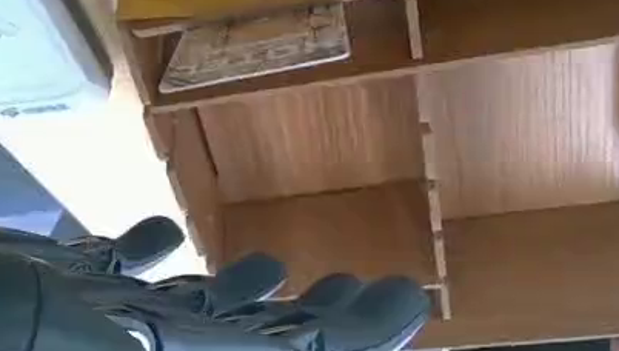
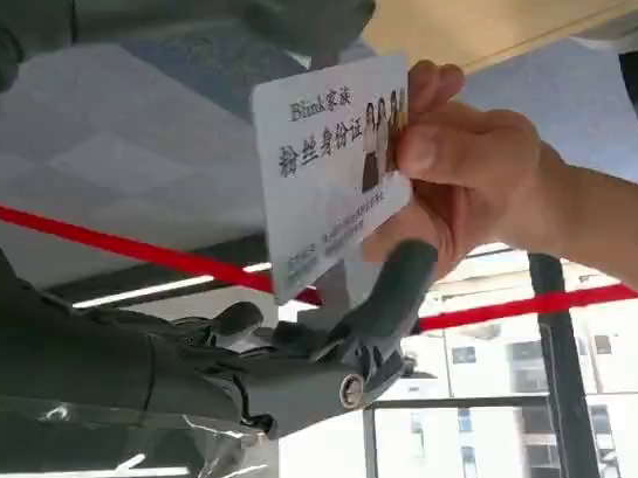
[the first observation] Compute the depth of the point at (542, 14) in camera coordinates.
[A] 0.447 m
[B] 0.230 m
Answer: [B]
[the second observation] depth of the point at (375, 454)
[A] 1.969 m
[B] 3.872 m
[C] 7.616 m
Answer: [B]
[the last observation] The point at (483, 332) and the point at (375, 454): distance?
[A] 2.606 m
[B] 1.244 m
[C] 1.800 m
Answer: [B]
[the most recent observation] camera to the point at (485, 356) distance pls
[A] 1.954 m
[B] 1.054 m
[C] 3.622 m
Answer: [C]
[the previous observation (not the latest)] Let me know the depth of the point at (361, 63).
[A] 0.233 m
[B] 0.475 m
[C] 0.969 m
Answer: [A]
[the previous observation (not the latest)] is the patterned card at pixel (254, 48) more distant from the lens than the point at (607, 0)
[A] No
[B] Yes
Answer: [A]
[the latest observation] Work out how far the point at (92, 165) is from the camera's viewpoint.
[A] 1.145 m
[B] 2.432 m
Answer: [B]
